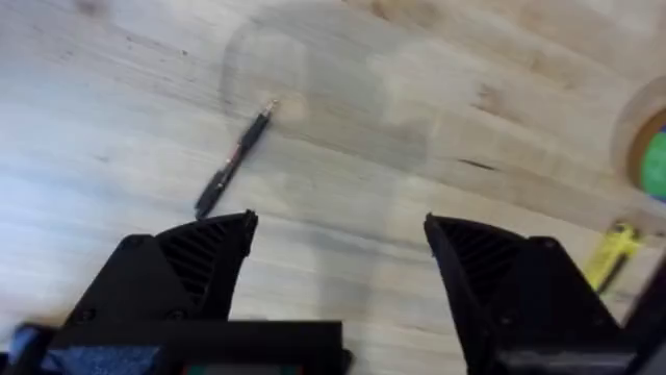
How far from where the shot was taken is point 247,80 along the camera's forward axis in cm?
36.3

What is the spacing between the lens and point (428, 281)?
0.51m

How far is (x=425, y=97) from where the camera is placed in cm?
40.6

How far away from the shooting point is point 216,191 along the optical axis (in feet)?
1.30

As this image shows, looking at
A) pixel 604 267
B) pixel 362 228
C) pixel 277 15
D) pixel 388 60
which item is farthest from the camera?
pixel 604 267

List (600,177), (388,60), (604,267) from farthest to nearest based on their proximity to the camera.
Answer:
(604,267) > (600,177) > (388,60)

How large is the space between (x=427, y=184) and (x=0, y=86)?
1.380ft

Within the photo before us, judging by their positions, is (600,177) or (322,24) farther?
(600,177)

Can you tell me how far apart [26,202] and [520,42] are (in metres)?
0.53

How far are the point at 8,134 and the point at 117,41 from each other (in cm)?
13.2

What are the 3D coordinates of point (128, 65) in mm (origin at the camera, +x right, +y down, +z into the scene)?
(-185, -104, 337)

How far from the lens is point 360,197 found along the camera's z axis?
0.44m

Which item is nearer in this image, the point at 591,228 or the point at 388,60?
the point at 388,60

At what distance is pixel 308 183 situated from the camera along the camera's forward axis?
41.7 cm

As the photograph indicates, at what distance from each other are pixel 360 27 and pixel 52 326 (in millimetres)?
464

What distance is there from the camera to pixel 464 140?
17.10 inches

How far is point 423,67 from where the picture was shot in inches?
15.49

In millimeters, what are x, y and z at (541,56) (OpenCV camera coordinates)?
(225, -138, 419)

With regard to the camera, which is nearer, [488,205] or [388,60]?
[388,60]

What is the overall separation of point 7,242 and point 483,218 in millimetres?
522

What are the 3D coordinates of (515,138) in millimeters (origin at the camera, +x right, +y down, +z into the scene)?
(209, -52, 447)

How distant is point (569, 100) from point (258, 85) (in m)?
0.36

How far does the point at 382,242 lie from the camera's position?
46.6cm
